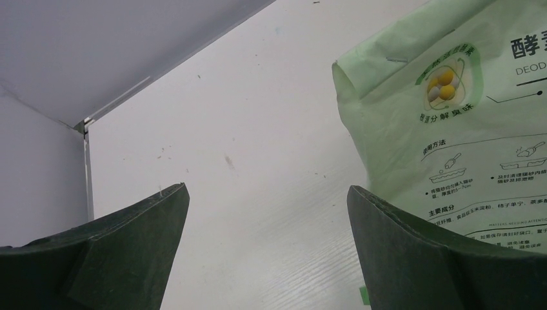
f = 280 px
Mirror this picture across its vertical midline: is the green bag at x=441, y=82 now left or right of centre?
left

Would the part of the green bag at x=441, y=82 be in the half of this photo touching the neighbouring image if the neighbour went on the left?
no

